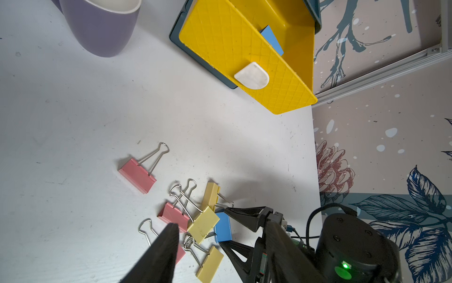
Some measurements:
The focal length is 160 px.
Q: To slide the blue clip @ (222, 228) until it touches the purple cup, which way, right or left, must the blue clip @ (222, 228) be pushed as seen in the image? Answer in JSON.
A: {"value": "left"}
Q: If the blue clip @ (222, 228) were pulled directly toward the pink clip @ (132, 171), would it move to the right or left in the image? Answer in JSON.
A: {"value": "left"}
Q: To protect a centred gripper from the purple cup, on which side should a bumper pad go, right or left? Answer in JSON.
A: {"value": "left"}
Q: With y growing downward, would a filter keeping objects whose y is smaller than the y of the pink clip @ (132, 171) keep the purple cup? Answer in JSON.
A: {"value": "yes"}
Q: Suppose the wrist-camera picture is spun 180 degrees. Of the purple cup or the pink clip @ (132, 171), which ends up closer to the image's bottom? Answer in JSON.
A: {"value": "the purple cup"}
